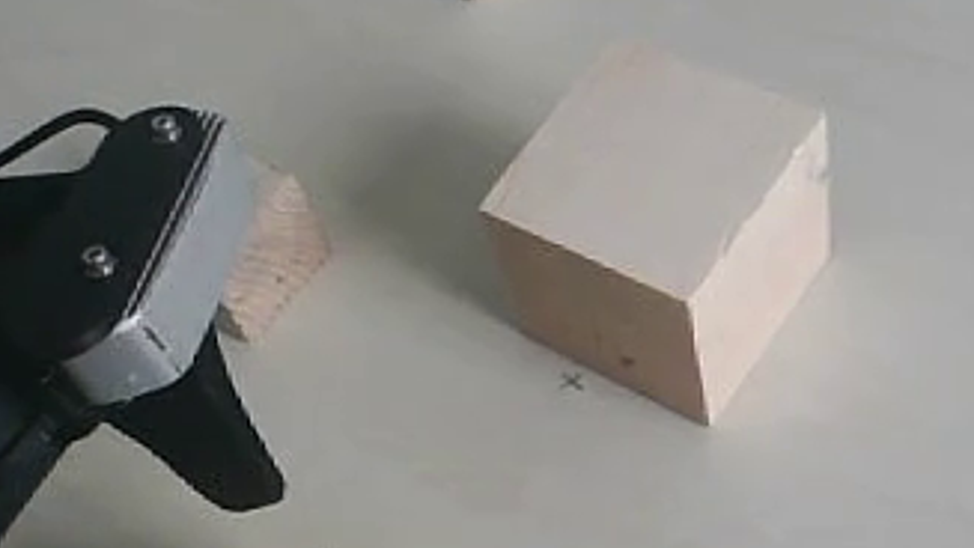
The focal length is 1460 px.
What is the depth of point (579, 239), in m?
0.451
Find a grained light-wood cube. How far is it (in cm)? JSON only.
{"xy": [659, 221], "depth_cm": 44.8}
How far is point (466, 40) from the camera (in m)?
0.615
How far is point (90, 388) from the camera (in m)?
0.321
